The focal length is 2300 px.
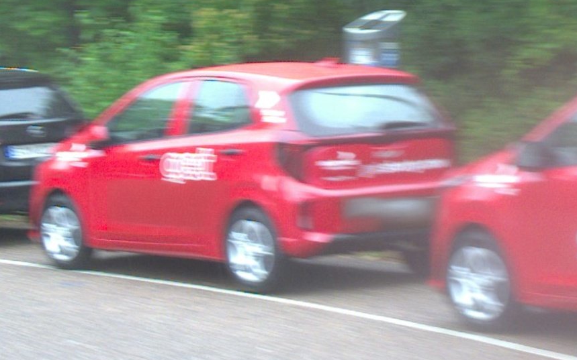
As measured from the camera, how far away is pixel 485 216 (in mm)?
12627

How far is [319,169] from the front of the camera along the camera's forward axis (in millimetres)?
14753

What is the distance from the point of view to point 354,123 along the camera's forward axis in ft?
49.1

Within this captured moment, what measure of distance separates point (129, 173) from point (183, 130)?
69 centimetres

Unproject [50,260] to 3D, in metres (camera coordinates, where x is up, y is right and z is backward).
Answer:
(-0.61, -1.82, -17.58)

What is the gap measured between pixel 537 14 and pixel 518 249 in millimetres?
7964

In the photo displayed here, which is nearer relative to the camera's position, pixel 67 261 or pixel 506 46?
pixel 67 261

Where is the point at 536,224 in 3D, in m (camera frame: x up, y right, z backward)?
(-0.23, 1.31, -12.32)

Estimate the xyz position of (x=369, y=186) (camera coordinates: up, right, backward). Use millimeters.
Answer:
(-40, 520, -14947)

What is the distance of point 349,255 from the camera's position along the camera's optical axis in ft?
48.5

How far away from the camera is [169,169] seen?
15.9 meters

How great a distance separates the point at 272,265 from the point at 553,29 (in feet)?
18.9

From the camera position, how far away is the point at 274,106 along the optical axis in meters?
15.1

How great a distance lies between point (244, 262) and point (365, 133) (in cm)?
129

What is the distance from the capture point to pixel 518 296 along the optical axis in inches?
499

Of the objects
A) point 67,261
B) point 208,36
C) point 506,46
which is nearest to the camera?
point 67,261

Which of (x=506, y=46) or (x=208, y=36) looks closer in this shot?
(x=506, y=46)

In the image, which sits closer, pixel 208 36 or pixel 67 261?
pixel 67 261

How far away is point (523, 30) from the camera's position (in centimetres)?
2033

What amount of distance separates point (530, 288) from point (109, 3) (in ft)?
44.0

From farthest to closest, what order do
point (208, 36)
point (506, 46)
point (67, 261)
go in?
point (208, 36)
point (506, 46)
point (67, 261)

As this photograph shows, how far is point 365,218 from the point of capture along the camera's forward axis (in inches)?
584

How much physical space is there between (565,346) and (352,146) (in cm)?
314
